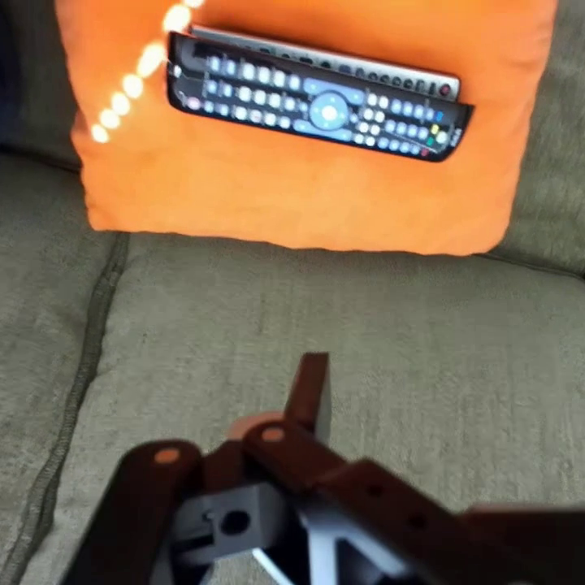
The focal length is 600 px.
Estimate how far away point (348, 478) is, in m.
0.094
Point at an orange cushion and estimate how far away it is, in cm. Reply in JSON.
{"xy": [312, 203], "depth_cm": 47.9}
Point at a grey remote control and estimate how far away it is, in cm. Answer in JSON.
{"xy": [397, 79], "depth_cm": 41.6}
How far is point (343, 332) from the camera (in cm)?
57.6
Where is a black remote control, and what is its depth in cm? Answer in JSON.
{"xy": [319, 101], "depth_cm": 38.9}
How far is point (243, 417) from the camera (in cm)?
51.1
